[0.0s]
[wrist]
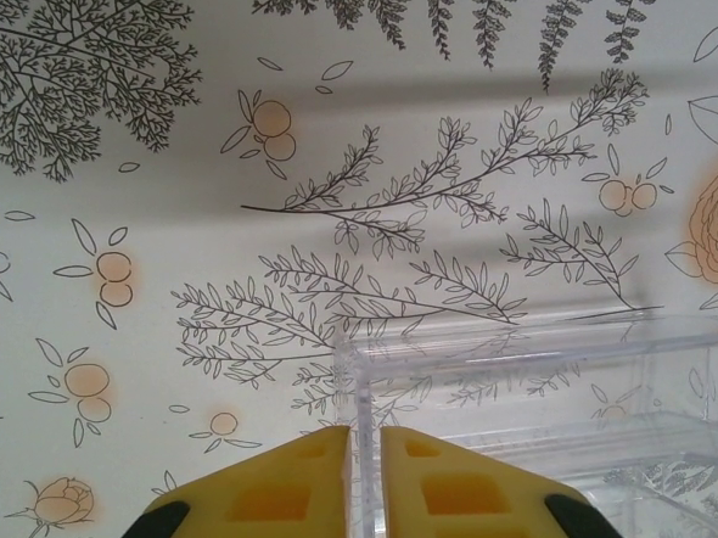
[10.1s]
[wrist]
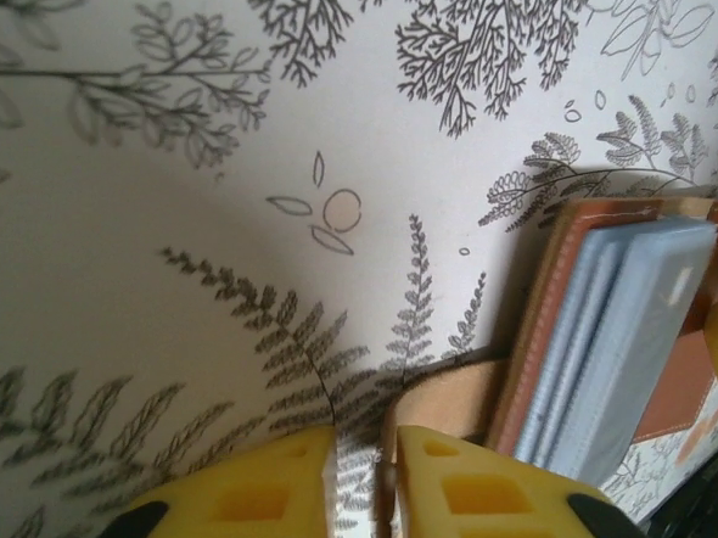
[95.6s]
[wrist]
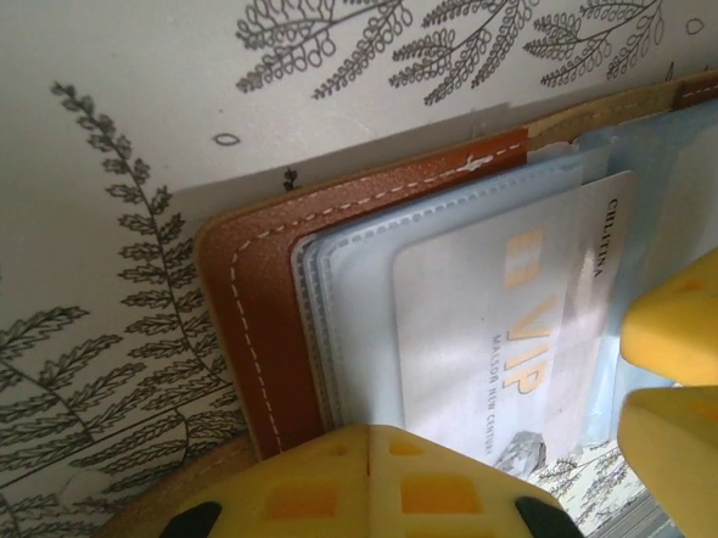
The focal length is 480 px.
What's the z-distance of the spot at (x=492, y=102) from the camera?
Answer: around 8.0 centimetres
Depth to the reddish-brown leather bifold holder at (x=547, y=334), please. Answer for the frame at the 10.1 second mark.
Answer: around 11.1 centimetres
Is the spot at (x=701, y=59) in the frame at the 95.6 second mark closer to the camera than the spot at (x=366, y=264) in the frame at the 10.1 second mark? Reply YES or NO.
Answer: NO
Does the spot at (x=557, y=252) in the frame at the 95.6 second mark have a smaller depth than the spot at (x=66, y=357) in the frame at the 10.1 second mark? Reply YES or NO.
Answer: NO
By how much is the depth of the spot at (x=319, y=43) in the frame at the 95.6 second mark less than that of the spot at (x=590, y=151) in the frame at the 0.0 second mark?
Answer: 8.0 centimetres
